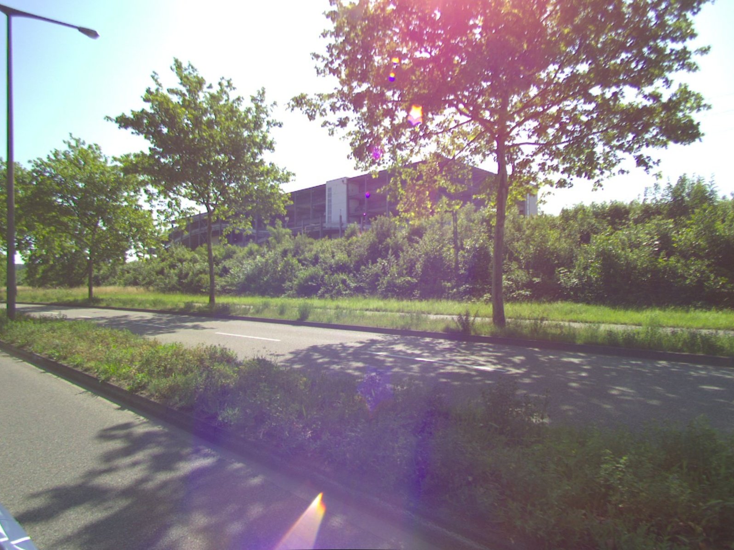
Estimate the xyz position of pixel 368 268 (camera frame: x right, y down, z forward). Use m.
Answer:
(0.09, -0.46, 32.01)

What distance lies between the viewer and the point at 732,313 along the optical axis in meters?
16.6

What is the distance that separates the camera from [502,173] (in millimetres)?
14635

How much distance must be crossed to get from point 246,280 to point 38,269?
52.6 metres

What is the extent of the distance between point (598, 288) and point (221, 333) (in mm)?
16570

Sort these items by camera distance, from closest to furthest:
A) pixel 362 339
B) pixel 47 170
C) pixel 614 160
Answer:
pixel 362 339, pixel 614 160, pixel 47 170

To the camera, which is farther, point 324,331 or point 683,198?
point 683,198

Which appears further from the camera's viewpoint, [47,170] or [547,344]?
[47,170]

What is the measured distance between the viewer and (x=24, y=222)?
32.7 meters

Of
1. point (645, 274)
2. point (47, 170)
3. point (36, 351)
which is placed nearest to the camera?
point (36, 351)

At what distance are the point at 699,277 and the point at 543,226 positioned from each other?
1145 cm

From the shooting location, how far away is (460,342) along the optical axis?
1120 centimetres

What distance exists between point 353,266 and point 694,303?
71.9 ft

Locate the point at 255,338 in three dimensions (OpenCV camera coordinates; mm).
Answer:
(-2923, 1622, 11805)

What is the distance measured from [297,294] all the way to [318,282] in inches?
88.1

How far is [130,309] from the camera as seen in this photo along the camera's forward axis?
81.6ft

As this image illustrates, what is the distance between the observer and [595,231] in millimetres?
25824

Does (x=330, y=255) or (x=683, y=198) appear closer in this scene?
(x=683, y=198)

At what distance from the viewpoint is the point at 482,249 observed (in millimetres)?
27763

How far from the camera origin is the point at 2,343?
10.3 meters

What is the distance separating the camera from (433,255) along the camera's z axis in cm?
2893

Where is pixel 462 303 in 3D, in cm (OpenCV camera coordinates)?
(478, 141, 2326)

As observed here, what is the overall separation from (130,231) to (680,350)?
117 feet
